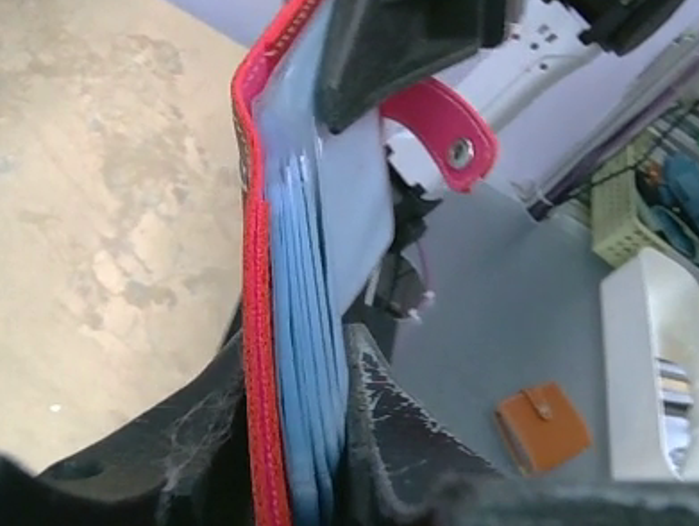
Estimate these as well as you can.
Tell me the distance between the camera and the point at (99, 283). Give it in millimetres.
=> Close to 592mm.
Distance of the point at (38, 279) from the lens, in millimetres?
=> 566mm.
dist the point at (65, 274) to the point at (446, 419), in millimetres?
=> About 380mm, straight-line.
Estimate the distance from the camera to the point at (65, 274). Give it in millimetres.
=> 581mm.
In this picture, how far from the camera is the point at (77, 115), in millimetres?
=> Roughly 678mm.
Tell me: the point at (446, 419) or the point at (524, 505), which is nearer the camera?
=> Going with the point at (524, 505).
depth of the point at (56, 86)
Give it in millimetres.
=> I'd estimate 682mm.
